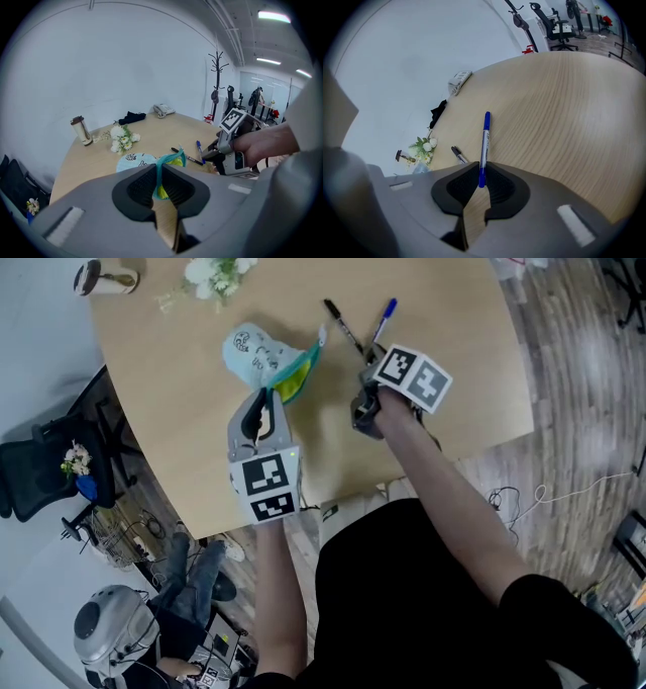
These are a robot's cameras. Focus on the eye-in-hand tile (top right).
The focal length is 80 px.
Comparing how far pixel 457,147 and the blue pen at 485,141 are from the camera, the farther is pixel 457,147.
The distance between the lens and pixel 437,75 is 20.4 inches.
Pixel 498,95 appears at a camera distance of 7.6 inches.
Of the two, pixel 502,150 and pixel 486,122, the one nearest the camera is pixel 502,150.
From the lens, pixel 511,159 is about 4.1 inches away.
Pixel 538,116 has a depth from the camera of 4.1 inches.
